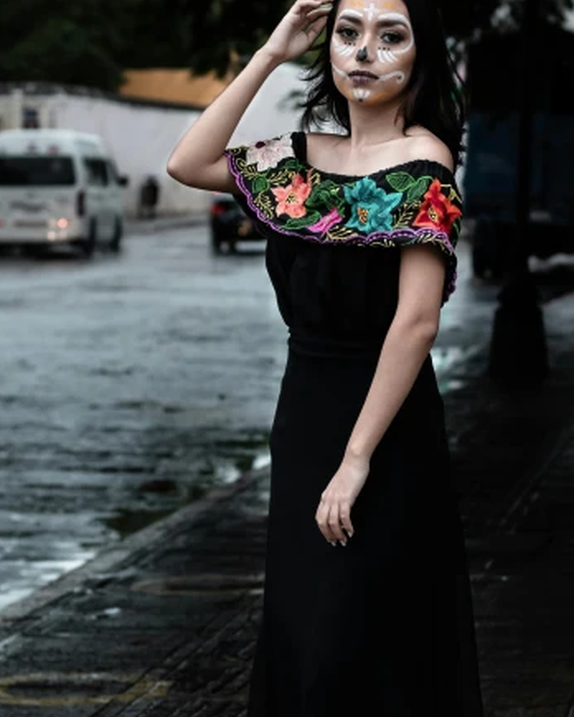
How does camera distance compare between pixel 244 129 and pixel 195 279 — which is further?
pixel 244 129

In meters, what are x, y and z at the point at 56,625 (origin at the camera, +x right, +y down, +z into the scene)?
(-0.78, 0.91, 8.65)

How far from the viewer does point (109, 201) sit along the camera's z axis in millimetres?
45418

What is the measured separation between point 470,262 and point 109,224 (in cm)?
906

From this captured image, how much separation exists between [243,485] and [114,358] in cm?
884

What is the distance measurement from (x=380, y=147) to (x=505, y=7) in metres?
13.4

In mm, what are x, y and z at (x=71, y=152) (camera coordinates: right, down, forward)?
(-3718, -3563, 44159)

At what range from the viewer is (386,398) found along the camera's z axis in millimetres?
4875

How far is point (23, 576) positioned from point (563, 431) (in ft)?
18.4

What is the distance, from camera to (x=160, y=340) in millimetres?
23358

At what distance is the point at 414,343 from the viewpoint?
16.0ft

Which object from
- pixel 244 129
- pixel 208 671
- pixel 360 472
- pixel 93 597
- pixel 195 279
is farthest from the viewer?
pixel 244 129

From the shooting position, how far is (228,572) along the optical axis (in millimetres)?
9731

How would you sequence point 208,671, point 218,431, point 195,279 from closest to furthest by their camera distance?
point 208,671, point 218,431, point 195,279

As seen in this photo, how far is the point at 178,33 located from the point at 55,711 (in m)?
9.11

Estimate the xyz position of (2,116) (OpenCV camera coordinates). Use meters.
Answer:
(-7.07, -6.02, 63.54)

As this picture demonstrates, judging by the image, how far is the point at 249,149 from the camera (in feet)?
16.8

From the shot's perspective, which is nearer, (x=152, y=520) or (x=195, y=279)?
(x=152, y=520)

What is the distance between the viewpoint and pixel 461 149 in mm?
5253

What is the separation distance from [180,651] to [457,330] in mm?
16670

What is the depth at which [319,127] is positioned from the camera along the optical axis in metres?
5.29

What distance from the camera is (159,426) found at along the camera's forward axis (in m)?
16.0
